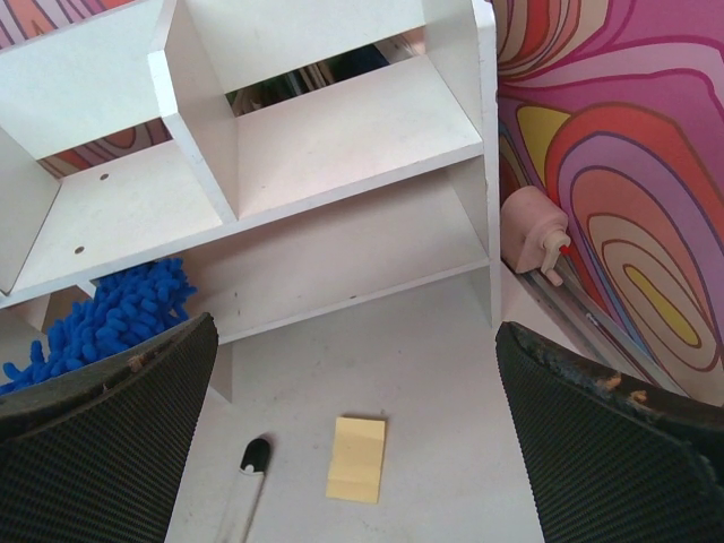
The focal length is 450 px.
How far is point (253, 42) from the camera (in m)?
0.359
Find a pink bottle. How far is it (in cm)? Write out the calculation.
Position in the image: (534, 225)
Edges: (526, 271), (542, 192)
Apparent size = √((542 − 526)² + (271 − 192)²) = 81 px
Physical size ≈ 9.2 cm
Distance = focal length × physical size / apparent size = 450 × 9.2 / 81 = 51.1 cm
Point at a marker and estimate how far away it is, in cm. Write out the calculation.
Position in the image: (242, 502)
Edges: (232, 488), (259, 496)
Apparent size = √((259 − 232)² + (496 − 488)²) = 28 px
Physical size ≈ 2.9 cm
Distance = focal length × physical size / apparent size = 450 × 2.9 / 28 = 46.6 cm
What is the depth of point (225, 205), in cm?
30.8
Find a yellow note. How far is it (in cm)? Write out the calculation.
Position in the image: (358, 451)
Edges: (351, 500), (360, 420)
Apparent size = √((360 − 351)² + (500 − 420)²) = 81 px
Physical size ≈ 7.4 cm
Distance = focal length × physical size / apparent size = 450 × 7.4 / 81 = 41.1 cm
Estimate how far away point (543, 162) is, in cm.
49.0
